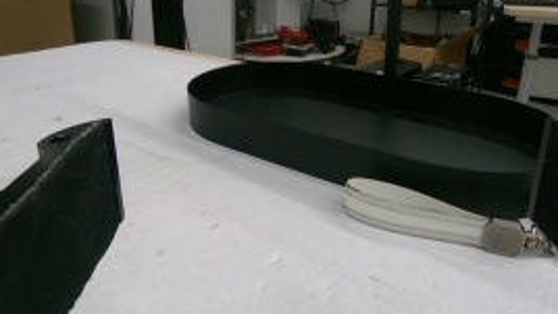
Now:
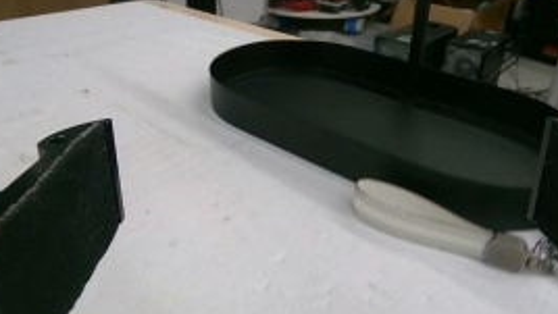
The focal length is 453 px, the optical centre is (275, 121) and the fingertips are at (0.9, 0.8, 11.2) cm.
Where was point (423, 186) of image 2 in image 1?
[414, 181]
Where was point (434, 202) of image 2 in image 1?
[426, 195]
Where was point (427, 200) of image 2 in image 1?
[420, 193]
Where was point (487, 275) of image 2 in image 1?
[488, 259]
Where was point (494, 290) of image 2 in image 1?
[497, 273]
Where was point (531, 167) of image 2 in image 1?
[515, 162]
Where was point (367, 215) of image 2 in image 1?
[360, 213]
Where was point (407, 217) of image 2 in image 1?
[401, 209]
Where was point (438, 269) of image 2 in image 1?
[438, 258]
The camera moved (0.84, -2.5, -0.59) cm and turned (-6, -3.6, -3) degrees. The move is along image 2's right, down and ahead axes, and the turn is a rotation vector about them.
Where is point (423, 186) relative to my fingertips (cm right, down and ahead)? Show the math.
In image 1: (414, 181)
Lens distortion: small
With the camera's turn undone = (414, 181) rotated by (6, 3.6, 3) degrees = (442, 142)
Shift in y = 142 - 186 = -44 px
Pixels from centre = 142 - 121 = 21 px
Depth = (focal length × move down - pixels from centre × move ahead) / shift = (453 × (-2.5) - 21 × (-0.59)) / (-44) = (-1132.5 - (-12.39)) / (-44) = -1120.11 / (-44) = 25.5 cm
Right of the camera = (x - centre x) × depth / focal length = (423 - 275) × 25.5 / 453 = 8.3 cm
Down from the camera = (y - centre y) × depth / focal length = (186 - 121) × 25.5 / 453 = 3.7 cm
Offset = (right, down, depth) - fingertips = (8.3, 3.7, 25.5) - (0.9, 0.8, 11.2) = (7.4, 2.9, 14.3) cm
If I closed now, would that point be between the fingertips? no
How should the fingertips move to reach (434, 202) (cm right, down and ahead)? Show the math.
In image 1: (426, 195)
Lens distortion: small
With the camera's turn undone = (426, 195) rotated by (6, 3.6, 3) degrees = (453, 157)
Shift in y = 157 - 202 = -45 px
Pixels from centre = 157 - 121 = 36 px
Depth = (focal length × move down - pixels from centre × move ahead) / shift = (453 × (-2.5) - 36 × (-0.59)) / (-45) = (-1132.5 - (-21.24)) / (-45) = -1111.26 / (-45) = 24.7 cm
Right of the camera = (x - centre x) × depth / focal length = (434 - 275) × 24.7 / 453 = 8.7 cm
Down from the camera = (y - centre y) × depth / focal length = (202 - 121) × 24.7 / 453 = 4.4 cm
Offset = (right, down, depth) - fingertips = (8.7, 4.4, 24.7) - (0.9, 0.8, 11.2) = (7.8, 3.6, 13.5) cm
If I closed now, would that point be between the fingertips? no
